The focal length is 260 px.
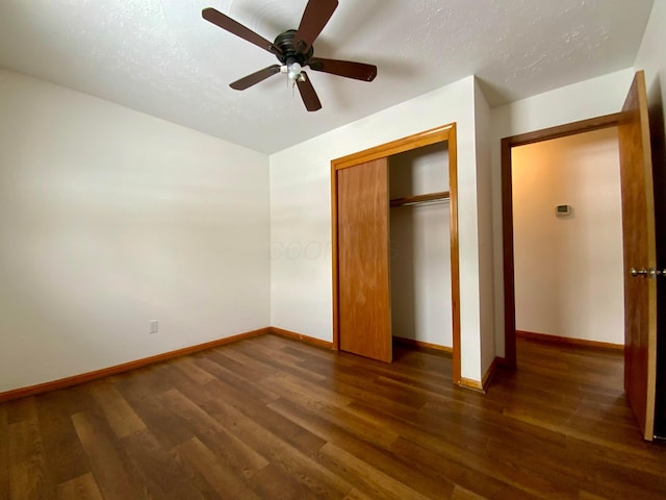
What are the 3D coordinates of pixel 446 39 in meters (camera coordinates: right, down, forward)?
(0.77, -1.42, 1.73)

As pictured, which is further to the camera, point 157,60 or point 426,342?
point 426,342

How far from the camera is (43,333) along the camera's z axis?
6.98 feet

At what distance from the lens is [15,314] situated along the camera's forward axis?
79.7 inches

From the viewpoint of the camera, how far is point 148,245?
8.83ft

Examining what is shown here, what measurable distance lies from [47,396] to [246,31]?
3.03m

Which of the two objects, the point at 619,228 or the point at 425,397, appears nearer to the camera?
the point at 425,397

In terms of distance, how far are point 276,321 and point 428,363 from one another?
212 cm

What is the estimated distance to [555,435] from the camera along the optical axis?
60.6 inches

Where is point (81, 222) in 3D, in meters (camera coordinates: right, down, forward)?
(-2.26, -0.25, 2.32)

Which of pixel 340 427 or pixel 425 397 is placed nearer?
pixel 340 427

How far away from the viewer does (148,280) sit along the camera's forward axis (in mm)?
2684

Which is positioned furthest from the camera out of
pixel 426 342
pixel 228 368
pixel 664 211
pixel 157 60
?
pixel 426 342

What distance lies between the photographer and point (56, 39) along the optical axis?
68.1 inches

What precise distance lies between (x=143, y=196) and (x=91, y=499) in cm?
241

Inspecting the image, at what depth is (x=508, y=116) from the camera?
252 cm

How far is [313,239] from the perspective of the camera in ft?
10.9

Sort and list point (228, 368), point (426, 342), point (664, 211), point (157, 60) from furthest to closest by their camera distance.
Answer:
point (426, 342) → point (228, 368) → point (157, 60) → point (664, 211)

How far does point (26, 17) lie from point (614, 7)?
138 inches

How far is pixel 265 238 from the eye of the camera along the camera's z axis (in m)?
3.78

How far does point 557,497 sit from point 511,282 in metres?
1.68

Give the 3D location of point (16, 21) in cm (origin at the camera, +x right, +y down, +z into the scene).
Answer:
(-196, -141, 159)

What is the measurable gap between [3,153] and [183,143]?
137 cm
